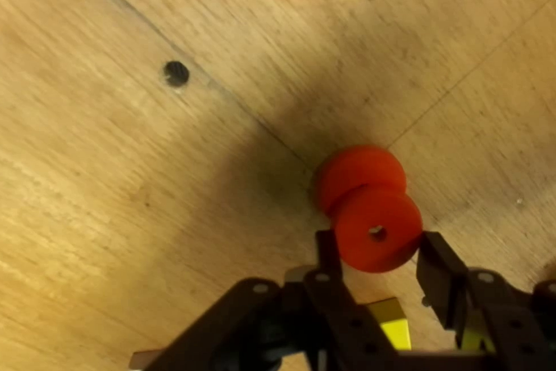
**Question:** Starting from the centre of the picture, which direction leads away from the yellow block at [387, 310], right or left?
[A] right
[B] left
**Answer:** B

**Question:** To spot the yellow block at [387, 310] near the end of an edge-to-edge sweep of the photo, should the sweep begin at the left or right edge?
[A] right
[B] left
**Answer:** B

